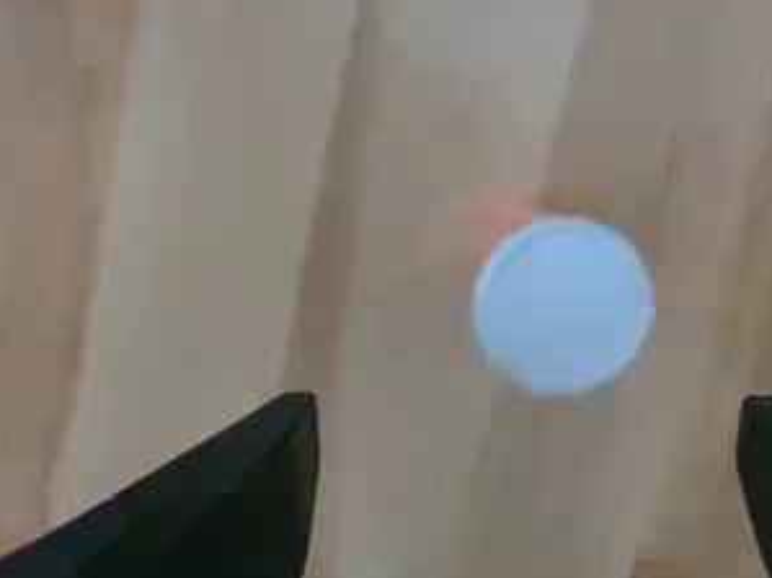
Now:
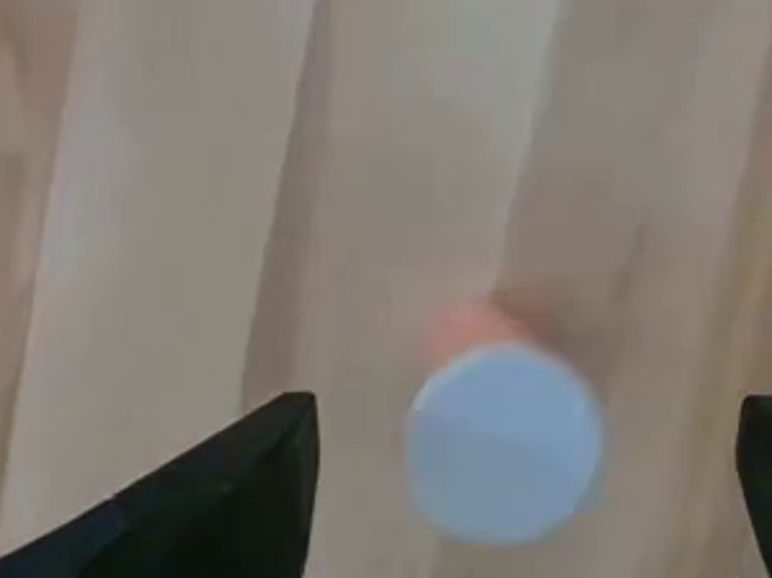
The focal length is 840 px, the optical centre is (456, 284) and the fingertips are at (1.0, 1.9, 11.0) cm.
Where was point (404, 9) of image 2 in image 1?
out of view
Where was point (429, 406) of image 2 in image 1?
[488, 283]
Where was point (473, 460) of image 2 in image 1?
[534, 319]
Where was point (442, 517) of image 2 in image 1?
[506, 368]
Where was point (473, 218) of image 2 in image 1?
[522, 124]
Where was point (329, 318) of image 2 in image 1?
[384, 218]
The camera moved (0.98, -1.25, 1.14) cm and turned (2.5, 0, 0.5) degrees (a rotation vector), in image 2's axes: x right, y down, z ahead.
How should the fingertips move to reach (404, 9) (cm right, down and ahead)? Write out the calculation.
Match in image 1: out of view, so can't triangulate
Depth by eye ~ 15.9 cm
Right of the camera = (x - centre x) * depth / focal length = (404 - 456) * 15.9 / 840 = -1.0 cm
Down from the camera = (y - centre y) * depth / focal length = (9 - 284) * 15.9 / 840 = -5.2 cm
From the fingertips = (right, down, depth) - fingertips = (-1.0, -5.2, 15.9) - (1.0, 1.9, 11.0) = (-2.0, -7.1, 4.9) cm
Between the fingers? no
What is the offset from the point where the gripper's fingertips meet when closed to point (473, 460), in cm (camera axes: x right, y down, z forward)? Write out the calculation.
Match in image 1: (534, 319)
Lens distortion: small
Without the rotation = (534, 319) rotated by (-2.5, 0, -0.5) degrees = (535, 355)
Disparity in y = 355 - 460 = -105 px
Pixels from centre = 355 - 284 = 71 px
Depth = (focal length * move down - pixels from centre * move ahead) / disparity = (840 * (-1.25) - 71 * 1.14) / (-105) = (-1050 - 80.94) / (-105) = -1130.94 / (-105) = 10.8 cm
Right of the camera = (x - centre x) * depth / focal length = (473 - 456) * 10.8 / 840 = 0.2 cm
Down from the camera = (y - centre y) * depth / focal length = (460 - 284) * 10.8 / 840 = 2.3 cm
From the fingertips = (right, down, depth) - fingertips = (0.2, 2.3, 10.8) - (1.0, 1.9, 11.0) = (-0.8, 0.4, -0.2) cm
Between the fingers? yes
